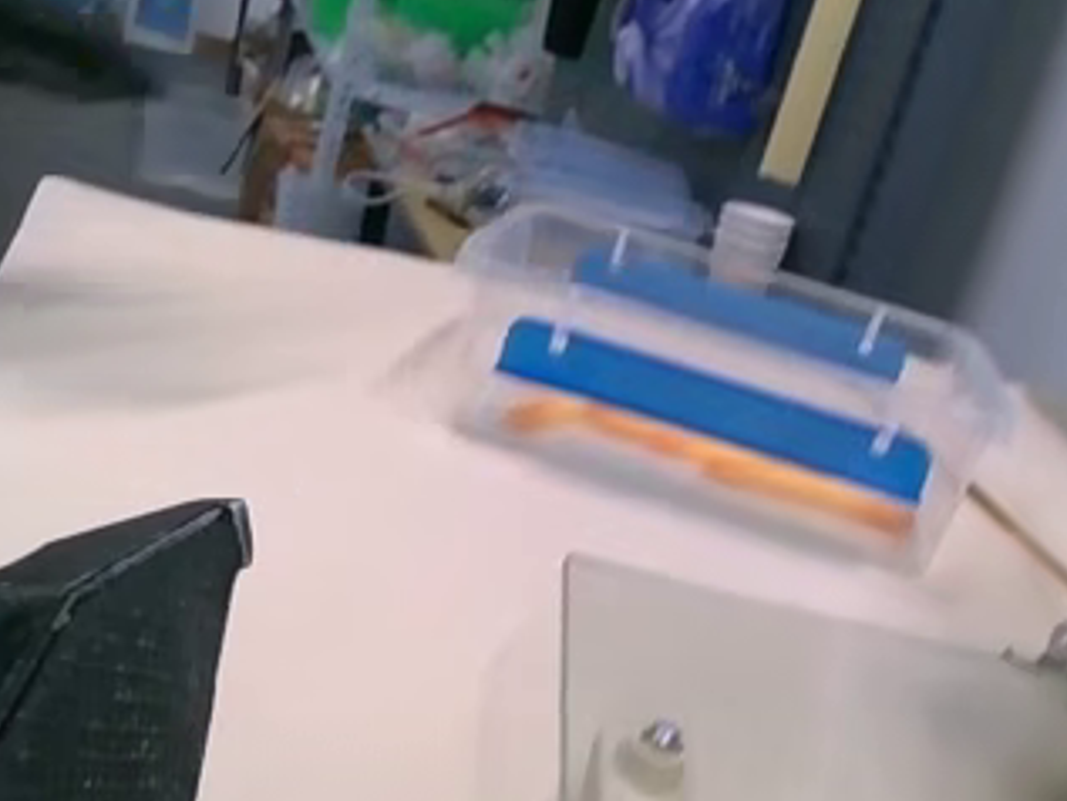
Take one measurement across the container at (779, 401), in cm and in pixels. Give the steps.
True span: about 18.0 cm
Edge pixels: (475, 307), (976, 463)
Span in the image = sqrt((976 - 475)^2 + (463 - 307)^2) = 525 px
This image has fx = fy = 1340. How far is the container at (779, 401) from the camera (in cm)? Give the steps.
Distance = focal length * true span / span in the image = 1340 * 18.0 / 525 = 45.9 cm
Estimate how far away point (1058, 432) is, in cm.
71.4
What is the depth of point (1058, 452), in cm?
67.9
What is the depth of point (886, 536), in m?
0.47
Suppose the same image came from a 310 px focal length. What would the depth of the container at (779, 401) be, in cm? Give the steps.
Distance = focal length * true span / span in the image = 310 * 18.0 / 525 = 10.6 cm
